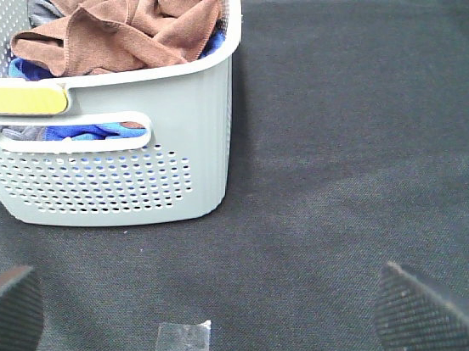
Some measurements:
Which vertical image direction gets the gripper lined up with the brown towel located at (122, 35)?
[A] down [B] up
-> B
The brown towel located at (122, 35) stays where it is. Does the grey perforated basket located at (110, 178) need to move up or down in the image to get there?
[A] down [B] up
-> B
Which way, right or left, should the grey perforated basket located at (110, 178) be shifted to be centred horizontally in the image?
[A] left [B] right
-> B
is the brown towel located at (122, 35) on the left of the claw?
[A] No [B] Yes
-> B
